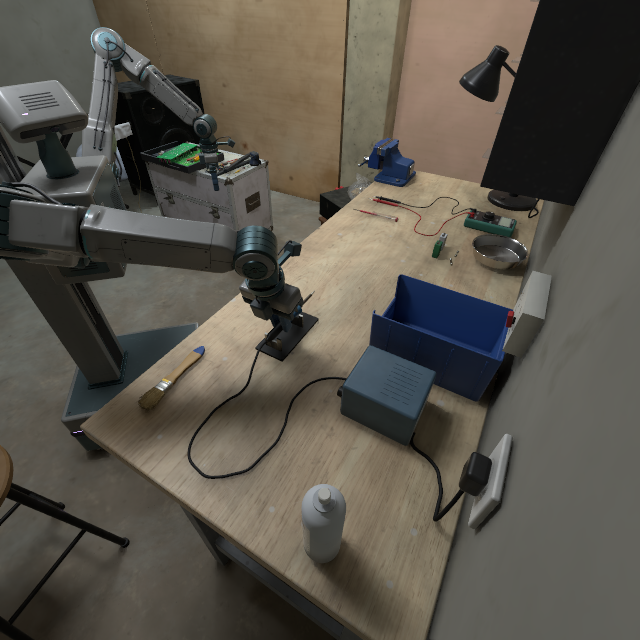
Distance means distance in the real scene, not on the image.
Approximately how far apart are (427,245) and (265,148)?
266.5cm

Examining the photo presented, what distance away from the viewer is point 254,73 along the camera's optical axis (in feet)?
9.47

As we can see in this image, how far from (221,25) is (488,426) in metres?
3.46

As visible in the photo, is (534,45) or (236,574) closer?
(534,45)

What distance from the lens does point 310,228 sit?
9.691ft

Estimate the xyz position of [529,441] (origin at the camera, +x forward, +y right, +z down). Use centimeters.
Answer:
(34.8, 20.3, 11.8)

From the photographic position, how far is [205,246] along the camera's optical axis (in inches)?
21.06

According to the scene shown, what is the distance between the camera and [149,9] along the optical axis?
299.1 cm

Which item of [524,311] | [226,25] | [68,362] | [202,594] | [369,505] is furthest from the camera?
[226,25]

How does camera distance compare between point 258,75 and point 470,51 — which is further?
point 258,75

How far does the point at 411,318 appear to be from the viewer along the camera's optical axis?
0.82 meters

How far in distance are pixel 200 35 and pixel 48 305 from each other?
2.87 metres

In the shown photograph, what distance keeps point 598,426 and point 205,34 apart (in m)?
3.73

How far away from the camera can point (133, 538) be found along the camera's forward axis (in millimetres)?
1280

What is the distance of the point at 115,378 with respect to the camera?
4.740ft

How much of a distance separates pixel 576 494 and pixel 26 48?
14.427ft

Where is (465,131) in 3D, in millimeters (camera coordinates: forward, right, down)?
(2617, 1063, -1377)

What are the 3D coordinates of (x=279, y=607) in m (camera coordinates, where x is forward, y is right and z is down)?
(1.143, -0.129, 0.917)

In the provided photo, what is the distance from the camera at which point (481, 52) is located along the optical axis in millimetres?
2314

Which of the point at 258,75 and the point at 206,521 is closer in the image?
the point at 206,521

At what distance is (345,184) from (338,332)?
8.446 ft

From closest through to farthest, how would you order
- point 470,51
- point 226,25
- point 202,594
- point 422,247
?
point 422,247 < point 202,594 < point 470,51 < point 226,25

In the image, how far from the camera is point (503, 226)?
3.685ft
